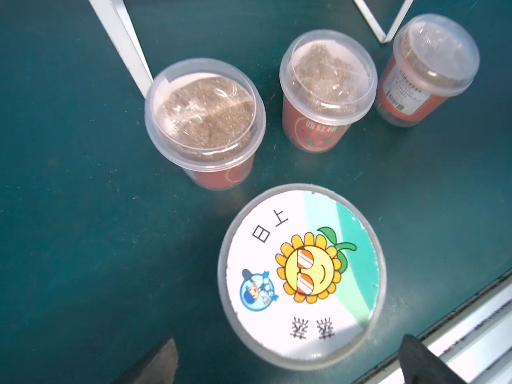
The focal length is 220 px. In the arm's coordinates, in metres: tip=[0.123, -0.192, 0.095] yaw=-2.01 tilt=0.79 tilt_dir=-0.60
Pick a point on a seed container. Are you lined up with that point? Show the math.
Seed container: at (300, 272)
Going straight down, the gripper lands at: (287, 337)
Offset right in the image ≈ 0.007 m
Offset up in the image ≈ 0.025 m
Image right, in the arm's axes = (cos(yaw), sin(yaw)) = (cos(-2.01), sin(-2.01)) = (-0.425, -0.905)
Image up, in the arm's axes = (-sin(yaw), cos(yaw)) = (0.905, -0.425)
Move = offset right * image right + offset up * image up = 0.007 * (-0.425, -0.905) + 0.025 * (0.905, -0.425) = (0.020, -0.017) m
Target = tip + move = (0.123, -0.192) + (0.020, -0.017) = (0.143, -0.209) m
Length of the move = sqrt(0.020^2 + (-0.017)^2) = 0.026 m
Lined up (within 0.02 m)? 0.026 >= 0.02, so no
